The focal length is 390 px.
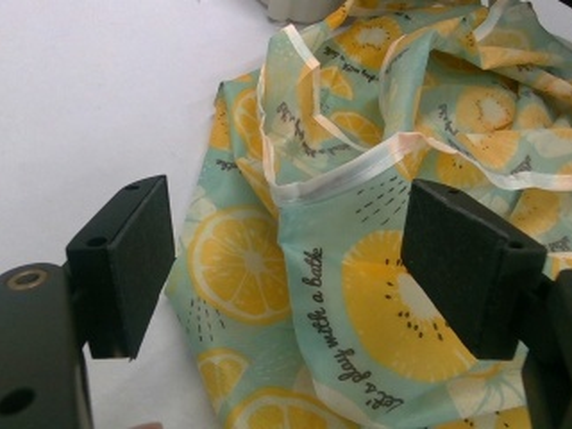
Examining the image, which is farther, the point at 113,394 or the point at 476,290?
the point at 113,394

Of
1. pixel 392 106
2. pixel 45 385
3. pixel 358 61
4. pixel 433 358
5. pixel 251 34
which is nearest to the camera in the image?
pixel 45 385

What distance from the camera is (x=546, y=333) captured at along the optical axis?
0.233 ft

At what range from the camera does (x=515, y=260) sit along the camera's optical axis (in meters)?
0.07

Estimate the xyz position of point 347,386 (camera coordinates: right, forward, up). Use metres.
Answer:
(0.017, 0.111, -0.049)

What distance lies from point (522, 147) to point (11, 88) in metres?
0.27

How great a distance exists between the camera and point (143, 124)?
202 mm

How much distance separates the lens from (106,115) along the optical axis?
199 mm

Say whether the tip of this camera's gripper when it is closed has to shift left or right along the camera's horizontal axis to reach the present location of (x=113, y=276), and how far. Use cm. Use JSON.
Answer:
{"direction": "left", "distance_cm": 3.0}

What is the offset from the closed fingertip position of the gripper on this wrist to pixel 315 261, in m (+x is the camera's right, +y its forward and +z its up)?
(0.011, 0.016, -0.020)

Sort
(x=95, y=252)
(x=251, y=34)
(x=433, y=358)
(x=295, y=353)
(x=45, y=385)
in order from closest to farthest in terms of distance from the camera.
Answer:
(x=45, y=385)
(x=95, y=252)
(x=433, y=358)
(x=295, y=353)
(x=251, y=34)

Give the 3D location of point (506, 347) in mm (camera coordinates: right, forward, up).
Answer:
(45, 82, -27)

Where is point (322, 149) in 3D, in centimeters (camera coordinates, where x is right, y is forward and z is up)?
(1.6, 17.7, 2.9)

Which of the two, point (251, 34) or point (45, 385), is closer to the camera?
point (45, 385)

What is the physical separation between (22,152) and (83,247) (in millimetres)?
141

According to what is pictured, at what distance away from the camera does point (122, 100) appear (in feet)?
0.68

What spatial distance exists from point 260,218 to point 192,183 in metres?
0.04

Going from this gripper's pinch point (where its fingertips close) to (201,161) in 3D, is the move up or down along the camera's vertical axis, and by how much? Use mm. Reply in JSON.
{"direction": "up", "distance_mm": 22}

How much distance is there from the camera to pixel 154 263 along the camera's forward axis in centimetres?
9.3

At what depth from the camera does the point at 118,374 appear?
13.4 centimetres

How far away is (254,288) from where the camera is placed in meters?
0.15

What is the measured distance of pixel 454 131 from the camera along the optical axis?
0.807ft

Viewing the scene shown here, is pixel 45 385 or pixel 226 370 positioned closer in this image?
pixel 45 385

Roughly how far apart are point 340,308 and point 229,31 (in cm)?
22.1

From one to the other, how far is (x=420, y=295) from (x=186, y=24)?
23.4 cm

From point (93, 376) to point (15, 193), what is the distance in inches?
3.51

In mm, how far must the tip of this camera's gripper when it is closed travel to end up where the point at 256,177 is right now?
68
